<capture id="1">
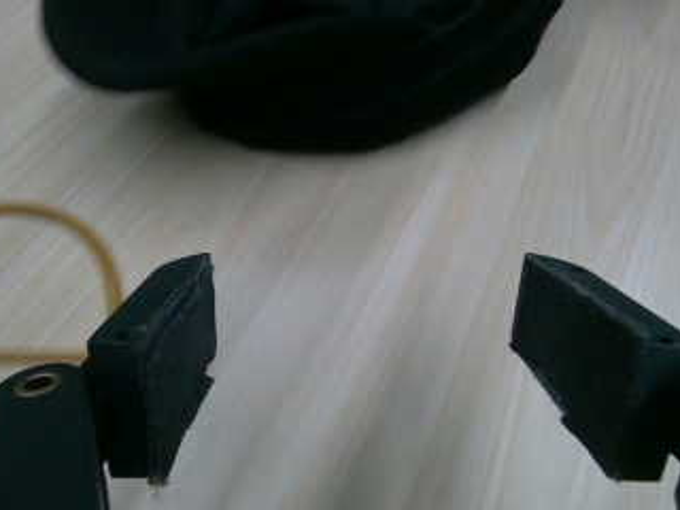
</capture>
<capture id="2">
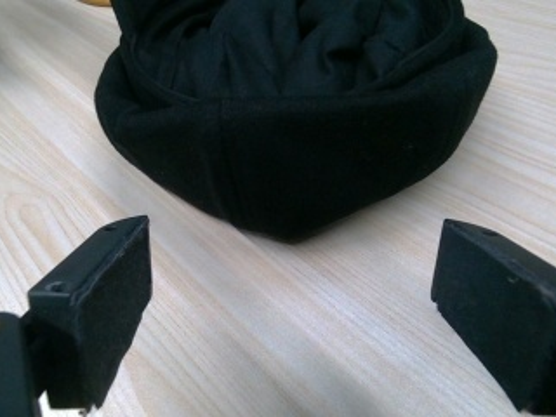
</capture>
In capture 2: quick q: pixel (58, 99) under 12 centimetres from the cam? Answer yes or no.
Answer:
no
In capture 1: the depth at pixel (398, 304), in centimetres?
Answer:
In camera coordinates, pixel (398, 304) has a depth of 19.4 centimetres.
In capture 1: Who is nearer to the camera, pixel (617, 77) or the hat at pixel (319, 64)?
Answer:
Of pixel (617, 77) and the hat at pixel (319, 64), the shallower in depth is the hat at pixel (319, 64).
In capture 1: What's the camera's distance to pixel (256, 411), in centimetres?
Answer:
The distance from the camera to pixel (256, 411) is 17.4 centimetres.
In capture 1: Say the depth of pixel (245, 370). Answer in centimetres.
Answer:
Looking through the camera, pixel (245, 370) is about 18.3 centimetres away.
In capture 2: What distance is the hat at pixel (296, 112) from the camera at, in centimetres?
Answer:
From the lens, the hat at pixel (296, 112) is about 13.4 centimetres away.
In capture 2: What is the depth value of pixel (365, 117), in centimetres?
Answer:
The camera sees pixel (365, 117) at a depth of 14.2 centimetres.
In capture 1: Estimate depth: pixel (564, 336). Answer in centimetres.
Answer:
Judging by eye, pixel (564, 336) is 8.6 centimetres from the camera.
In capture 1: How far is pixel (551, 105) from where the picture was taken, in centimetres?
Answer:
Judging by eye, pixel (551, 105) is 24.8 centimetres from the camera.
